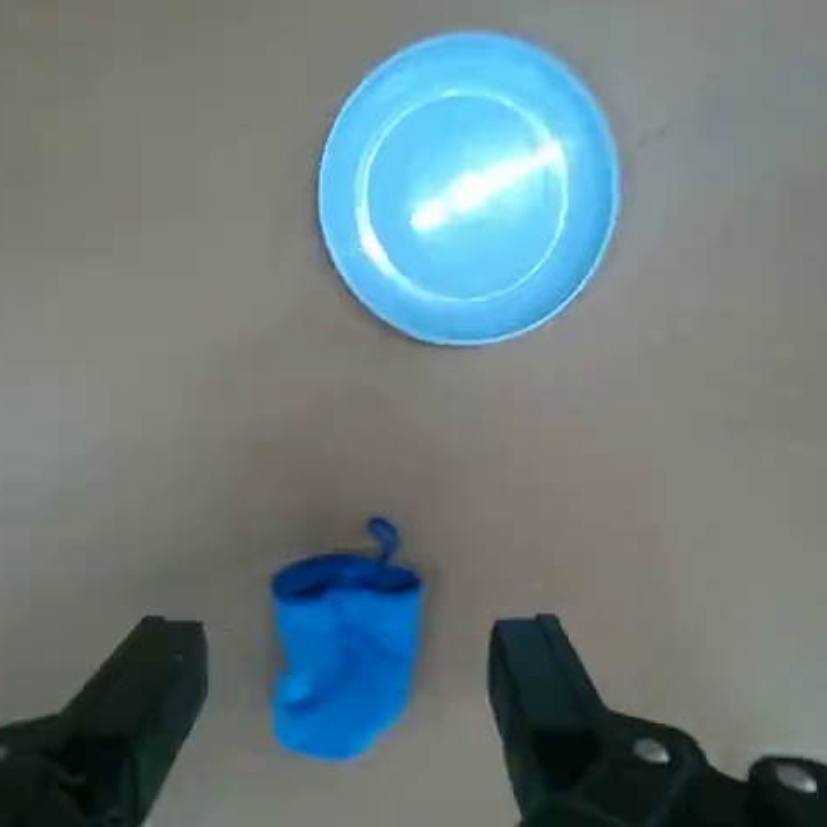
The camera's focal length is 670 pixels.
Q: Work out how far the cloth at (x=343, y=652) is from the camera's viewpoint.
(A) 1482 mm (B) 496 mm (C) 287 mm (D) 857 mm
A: B
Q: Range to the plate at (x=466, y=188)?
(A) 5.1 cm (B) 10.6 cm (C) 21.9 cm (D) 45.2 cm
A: D
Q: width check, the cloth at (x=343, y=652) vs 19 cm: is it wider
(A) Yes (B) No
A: B
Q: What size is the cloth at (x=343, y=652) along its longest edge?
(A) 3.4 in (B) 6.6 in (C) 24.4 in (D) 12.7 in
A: B
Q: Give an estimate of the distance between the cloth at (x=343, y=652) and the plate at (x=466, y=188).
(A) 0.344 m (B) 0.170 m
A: A
